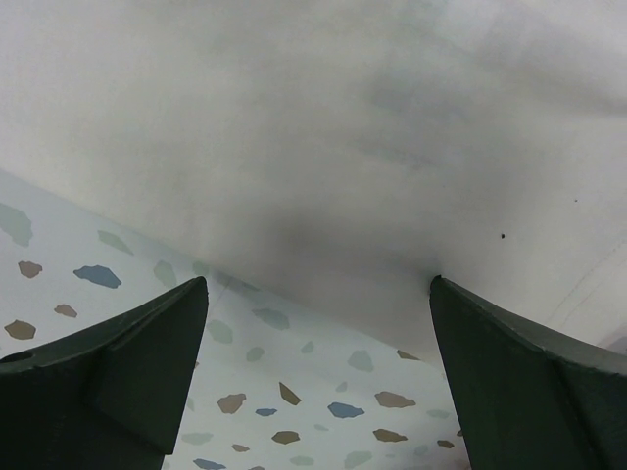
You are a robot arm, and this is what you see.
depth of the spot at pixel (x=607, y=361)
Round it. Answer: 7 cm
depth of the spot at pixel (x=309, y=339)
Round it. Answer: 17 cm
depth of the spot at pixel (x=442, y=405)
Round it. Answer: 19 cm
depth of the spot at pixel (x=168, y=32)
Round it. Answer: 11 cm
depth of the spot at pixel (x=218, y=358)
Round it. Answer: 18 cm
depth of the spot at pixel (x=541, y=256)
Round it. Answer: 14 cm
